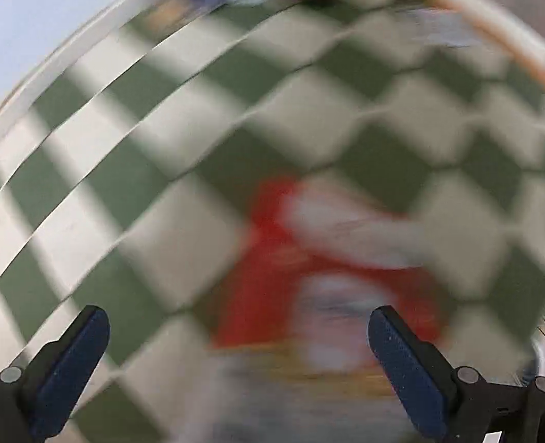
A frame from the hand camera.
In the actual world, the blurred red-and-white wrapper @ (317, 273) is how far from the green-and-white checked tabletop @ (182, 134) (centimetres)? Digits only.
17
Check which of pixel (331, 327) and the green-and-white checked tabletop @ (182, 134) is farther from the camera.
green-and-white checked tabletop @ (182, 134)
Guess how far the blurred red-and-white wrapper @ (317, 273) is from the lens. Report lengths in centimetres. Digits only.
22
I need to know which is nearer the camera, pixel (48, 35) or pixel (257, 410).
pixel (257, 410)
Tell me the distance from the viewpoint to pixel (402, 216). Report lengths in centimetres. Digits only.
23
